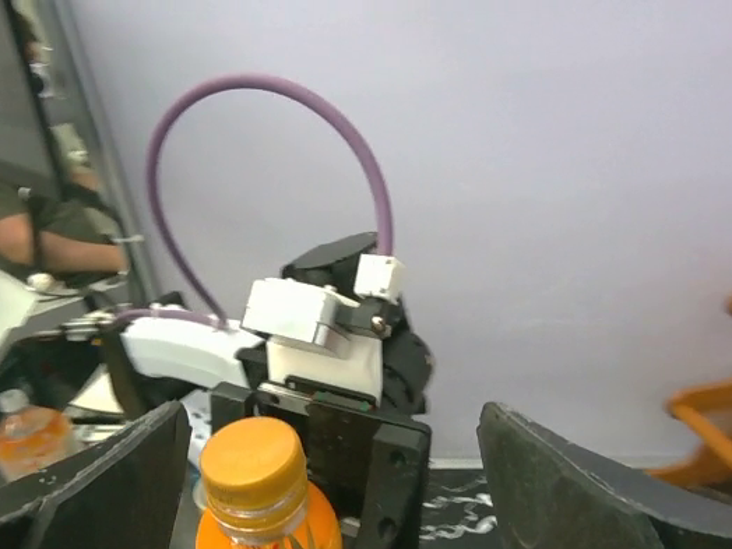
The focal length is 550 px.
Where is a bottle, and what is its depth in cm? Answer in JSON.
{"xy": [268, 538], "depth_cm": 20.9}
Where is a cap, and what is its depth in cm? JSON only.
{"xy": [253, 468], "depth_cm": 19.7}
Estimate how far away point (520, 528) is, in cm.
11.5
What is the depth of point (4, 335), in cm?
52.6
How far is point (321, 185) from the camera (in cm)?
68.2
